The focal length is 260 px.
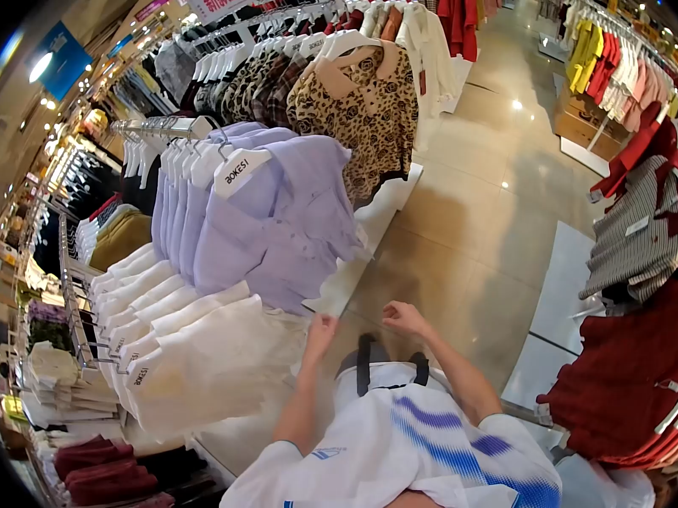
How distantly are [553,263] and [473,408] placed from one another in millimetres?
1533

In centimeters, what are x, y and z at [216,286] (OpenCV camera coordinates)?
(-25.2, 6.5, 48.9)

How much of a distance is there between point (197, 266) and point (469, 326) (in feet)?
4.665

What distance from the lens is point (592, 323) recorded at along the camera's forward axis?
1.943 ft

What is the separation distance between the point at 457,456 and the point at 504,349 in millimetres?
1357

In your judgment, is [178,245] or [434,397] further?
[178,245]

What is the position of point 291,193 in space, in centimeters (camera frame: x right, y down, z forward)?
(-9.7, -12.3, 51.5)

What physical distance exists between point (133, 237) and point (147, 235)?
0.193 feet

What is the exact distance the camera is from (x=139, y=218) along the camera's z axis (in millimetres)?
594

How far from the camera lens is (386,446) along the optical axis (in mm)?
253

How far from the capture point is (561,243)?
1.292 m

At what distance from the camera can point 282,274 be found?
66.1 centimetres

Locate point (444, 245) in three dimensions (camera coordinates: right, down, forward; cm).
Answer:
(68.3, -5.4, 159.7)

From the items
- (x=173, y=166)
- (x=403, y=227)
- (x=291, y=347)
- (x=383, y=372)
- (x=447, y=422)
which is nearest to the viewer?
(x=447, y=422)

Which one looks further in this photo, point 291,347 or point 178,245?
point 291,347

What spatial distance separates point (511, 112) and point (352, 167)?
248.1cm

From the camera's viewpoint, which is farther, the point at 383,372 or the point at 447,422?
the point at 383,372

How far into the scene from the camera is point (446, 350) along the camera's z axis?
0.475 m

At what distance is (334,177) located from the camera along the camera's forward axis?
2.001 ft

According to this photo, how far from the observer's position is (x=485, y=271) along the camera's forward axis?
57.56 inches

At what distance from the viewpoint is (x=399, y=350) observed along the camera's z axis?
142.9 centimetres

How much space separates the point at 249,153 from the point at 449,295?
4.534 ft

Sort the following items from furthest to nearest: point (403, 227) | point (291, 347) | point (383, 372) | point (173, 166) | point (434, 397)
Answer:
point (403, 227) → point (291, 347) → point (383, 372) → point (173, 166) → point (434, 397)
